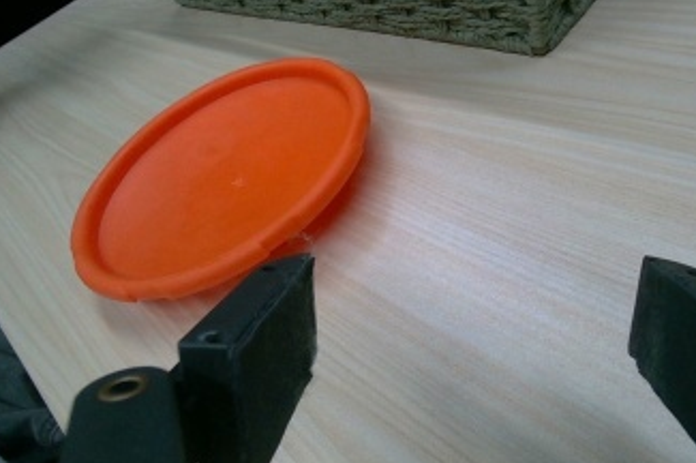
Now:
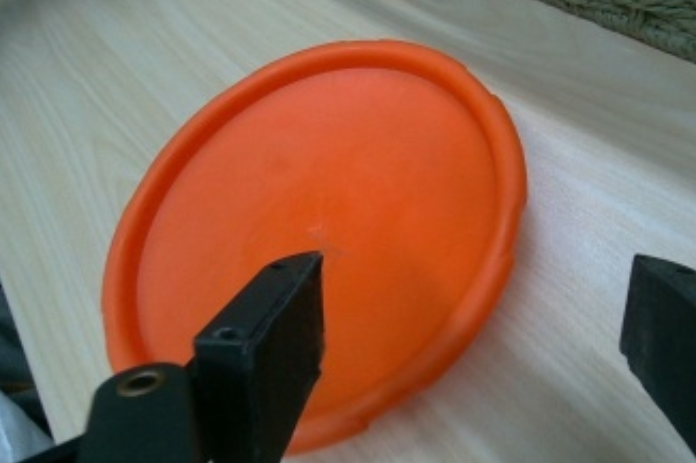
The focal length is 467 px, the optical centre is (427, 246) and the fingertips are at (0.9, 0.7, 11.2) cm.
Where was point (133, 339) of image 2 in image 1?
[98, 262]
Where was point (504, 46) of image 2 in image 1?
[366, 61]
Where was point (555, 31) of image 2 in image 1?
[400, 49]
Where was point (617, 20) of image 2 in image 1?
[434, 32]
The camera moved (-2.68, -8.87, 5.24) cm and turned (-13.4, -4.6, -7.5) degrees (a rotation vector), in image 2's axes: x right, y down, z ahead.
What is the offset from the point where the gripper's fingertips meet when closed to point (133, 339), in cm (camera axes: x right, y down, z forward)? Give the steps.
Same point in image 1: (98, 262)
Lens distortion: small
Without the rotation = (98, 262) rotated by (13.4, 4.6, 7.5) degrees = (150, 114)
Disparity in y = 114 - 339 = -225 px
Pixels from centre = 114 - 246 = -132 px
Depth = (focal length × move down - pixels from centre × move ahead) / disparity = (467 × (-8.87) - (-132) × 5.24) / (-225) = (-4142.29 - (-691.68)) / (-225) = -3450.61 / (-225) = 15.3 cm
Right of the camera = (x - centre x) × depth / focal length = (133 - 427) × 15.3 / 467 = -9.6 cm
Down from the camera = (y - centre y) × depth / focal length = (339 - 246) × 15.3 / 467 = 3.0 cm
Offset = (right, down, depth) - fingertips = (-9.6, 3.0, 15.3) - (0.9, 0.7, 11.2) = (-10.5, 2.3, 4.1) cm
Is that point where the fingertips would close? no
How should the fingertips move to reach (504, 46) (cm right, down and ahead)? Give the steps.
Same point in image 1: (366, 61)
Lens distortion: small
Without the rotation = (366, 61) rotated by (13.4, 4.6, 7.5) degrees = (434, -84)
Disparity in y = -84 - 46 = -130 px
Pixels from centre = -84 - 246 = -330 px
Depth = (focal length × move down - pixels from centre × move ahead) / disparity = (467 × (-8.87) - (-330) × 5.24) / (-130) = (-4142.29 - (-1729.2)) / (-130) = -2413.09 / (-130) = 18.6 cm
Right of the camera = (x - centre x) × depth / focal length = (504 - 427) × 18.6 / 467 = 3.1 cm
Down from the camera = (y - centre y) × depth / focal length = (46 - 246) × 18.6 / 467 = -8.0 cm
Offset = (right, down, depth) - fingertips = (3.1, -8.0, 18.6) - (0.9, 0.7, 11.2) = (2.2, -8.7, 7.4) cm
Is that point where the fingertips would close? no
